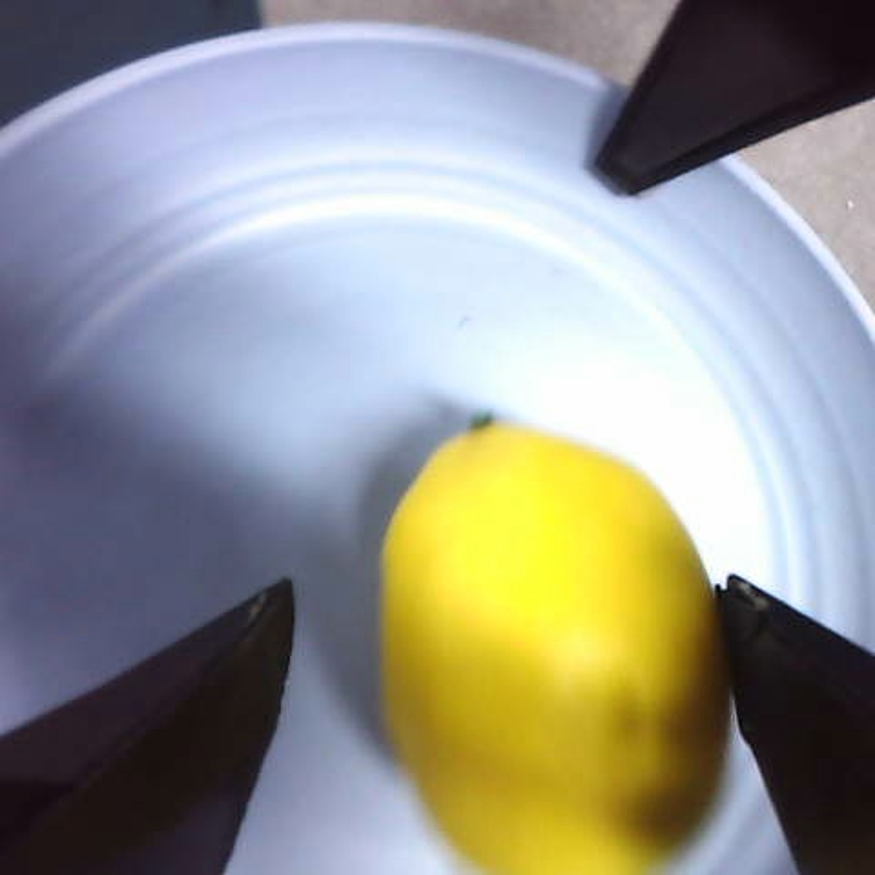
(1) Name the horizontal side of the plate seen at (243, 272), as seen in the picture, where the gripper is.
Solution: right
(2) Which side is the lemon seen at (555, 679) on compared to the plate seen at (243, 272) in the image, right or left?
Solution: right
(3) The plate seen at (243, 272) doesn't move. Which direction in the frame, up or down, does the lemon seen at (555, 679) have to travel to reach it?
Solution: up
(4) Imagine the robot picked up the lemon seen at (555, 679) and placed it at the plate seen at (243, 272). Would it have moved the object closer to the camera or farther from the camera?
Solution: farther
